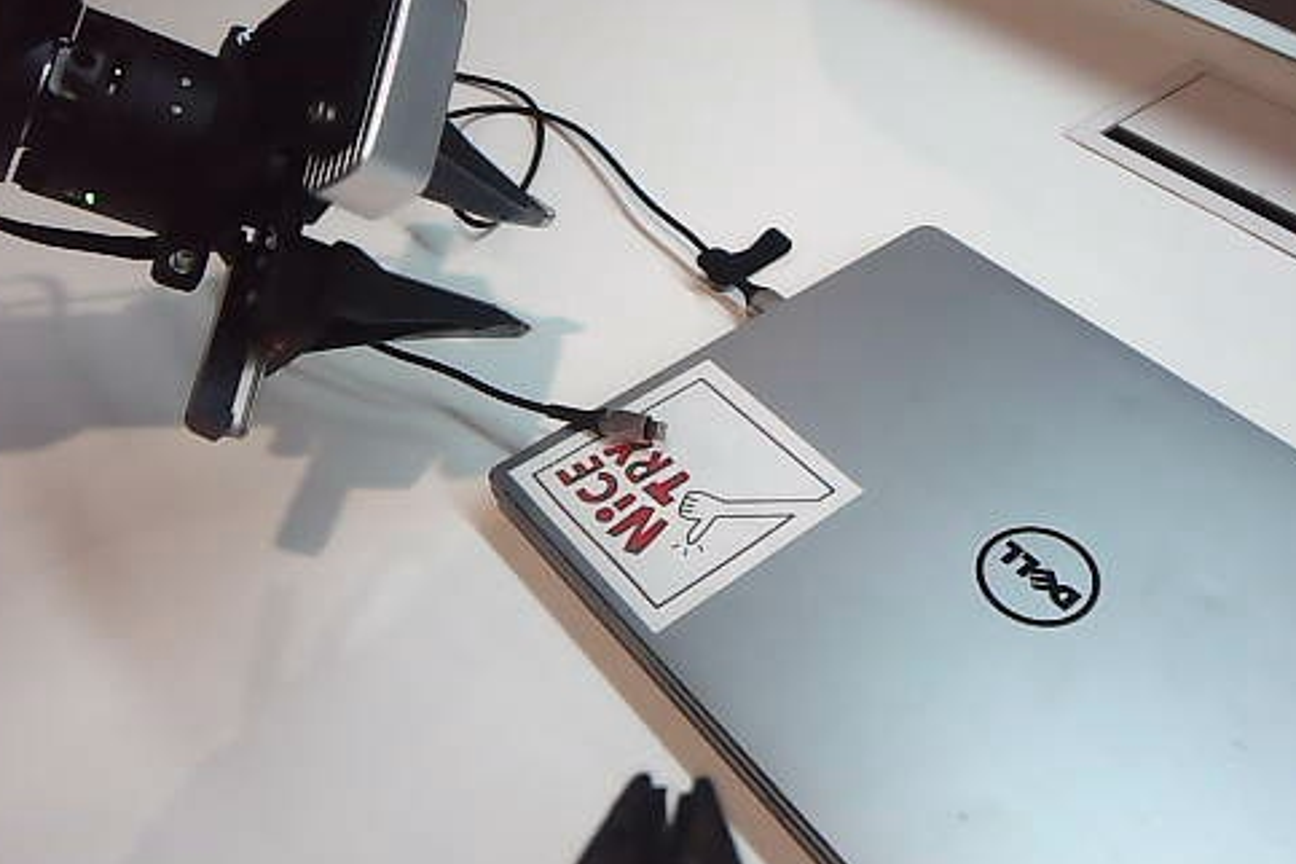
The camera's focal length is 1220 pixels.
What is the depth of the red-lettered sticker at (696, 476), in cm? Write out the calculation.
True size ≈ 8.9 cm
Endpoints: (583, 554), (780, 419)
Size in the image = sqrt((780 - 583)^2 + (554 - 419)^2) = 239 px
Distance from the camera = focal length * true size / size in the image = 1220 * 8.9 / 239 = 45.4 cm
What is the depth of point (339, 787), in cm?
36.7
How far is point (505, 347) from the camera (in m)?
0.512
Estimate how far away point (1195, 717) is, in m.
0.365
